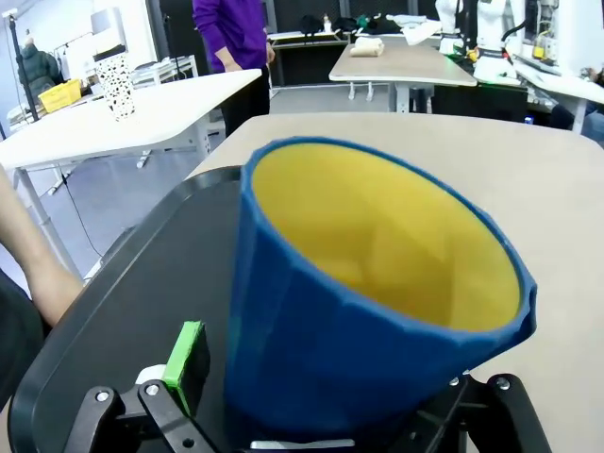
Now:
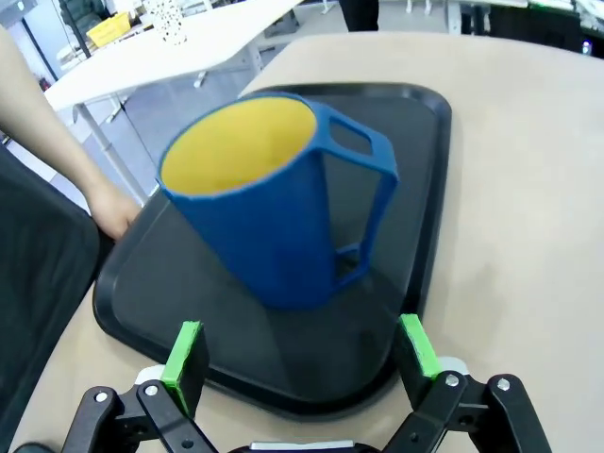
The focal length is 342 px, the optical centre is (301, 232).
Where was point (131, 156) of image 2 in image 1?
[70, 233]
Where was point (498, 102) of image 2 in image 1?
[483, 182]
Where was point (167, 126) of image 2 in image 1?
[107, 206]
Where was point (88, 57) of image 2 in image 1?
[35, 120]
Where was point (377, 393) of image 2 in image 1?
out of view
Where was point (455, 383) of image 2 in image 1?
on the gripper
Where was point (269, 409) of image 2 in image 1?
out of view
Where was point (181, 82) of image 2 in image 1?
[125, 159]
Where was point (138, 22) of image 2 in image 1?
[89, 92]
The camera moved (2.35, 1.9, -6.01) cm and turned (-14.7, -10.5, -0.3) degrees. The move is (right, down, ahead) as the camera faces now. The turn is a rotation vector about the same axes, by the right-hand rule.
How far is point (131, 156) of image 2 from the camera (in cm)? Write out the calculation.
In image 1: (70, 233)
Lens distortion: too large to triangulate
Depth by eye ≈ 225.2 cm
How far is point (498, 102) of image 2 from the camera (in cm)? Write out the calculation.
In image 1: (483, 182)
Lens distortion: too large to triangulate
Depth by eye ≈ 31.6 cm
